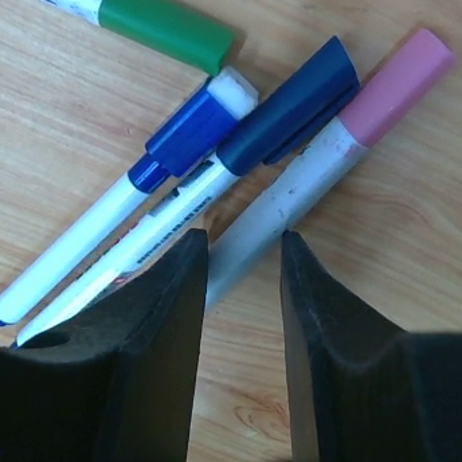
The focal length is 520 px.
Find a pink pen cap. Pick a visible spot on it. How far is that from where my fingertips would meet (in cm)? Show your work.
Where the fingertips would meet: pixel (243, 245), depth ≈ 14.9 cm
Pink pen cap: pixel (423, 59), depth ≈ 12.3 cm
Forward = object depth − fingertip depth = 12.3 − 14.9 = -2.6 cm
Right of the fingertips ≈ 4.4 cm
Down from the fingertips ≈ -4.7 cm
Distance = √(forward² + right² + down²) = √((-2.6)² + 4.4² + (-4.7)²) = 6.9 cm
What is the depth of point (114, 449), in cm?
6.1
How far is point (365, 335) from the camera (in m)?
0.08
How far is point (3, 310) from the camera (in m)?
0.16
